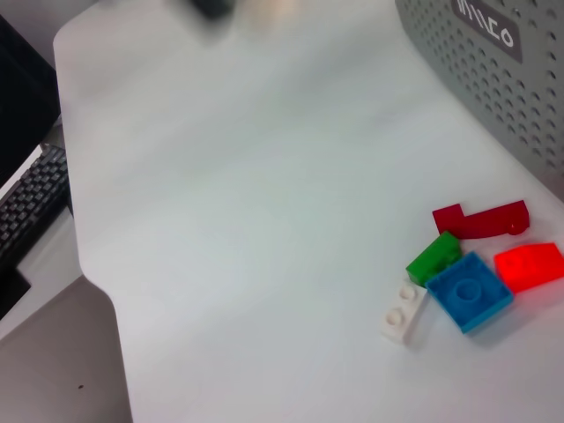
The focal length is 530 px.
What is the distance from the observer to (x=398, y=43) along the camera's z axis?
16.17 inches

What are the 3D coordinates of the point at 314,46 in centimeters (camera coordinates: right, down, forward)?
(2.2, -14.2, 45.2)

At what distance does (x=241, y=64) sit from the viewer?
1.578 feet

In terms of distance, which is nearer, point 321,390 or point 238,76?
point 321,390

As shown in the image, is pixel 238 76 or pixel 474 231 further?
pixel 238 76

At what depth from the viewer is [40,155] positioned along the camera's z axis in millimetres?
886

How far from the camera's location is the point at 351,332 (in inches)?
11.96

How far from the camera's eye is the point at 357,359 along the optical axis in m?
0.294

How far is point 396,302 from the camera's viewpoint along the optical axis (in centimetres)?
30.2

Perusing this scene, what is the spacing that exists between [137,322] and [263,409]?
4.79 inches

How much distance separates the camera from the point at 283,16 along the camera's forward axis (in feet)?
1.619

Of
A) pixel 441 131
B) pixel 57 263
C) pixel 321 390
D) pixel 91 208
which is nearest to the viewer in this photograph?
pixel 321 390

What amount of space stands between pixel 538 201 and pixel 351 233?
0.108 metres

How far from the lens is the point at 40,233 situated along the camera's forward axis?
80.8 cm

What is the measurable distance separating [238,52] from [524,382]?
0.365 metres

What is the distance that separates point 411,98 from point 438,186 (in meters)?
0.079

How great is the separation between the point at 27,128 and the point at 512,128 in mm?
680

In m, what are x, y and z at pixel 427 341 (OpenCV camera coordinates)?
(0.074, 0.067, 0.284)

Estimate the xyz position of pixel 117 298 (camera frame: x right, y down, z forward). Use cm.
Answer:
(-12.5, 6.2, 39.4)

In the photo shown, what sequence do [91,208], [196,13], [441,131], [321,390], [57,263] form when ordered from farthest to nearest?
[57,263], [196,13], [91,208], [441,131], [321,390]

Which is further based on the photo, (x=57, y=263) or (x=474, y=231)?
(x=57, y=263)

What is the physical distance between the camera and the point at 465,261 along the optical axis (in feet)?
0.942

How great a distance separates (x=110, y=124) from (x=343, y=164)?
25.9cm
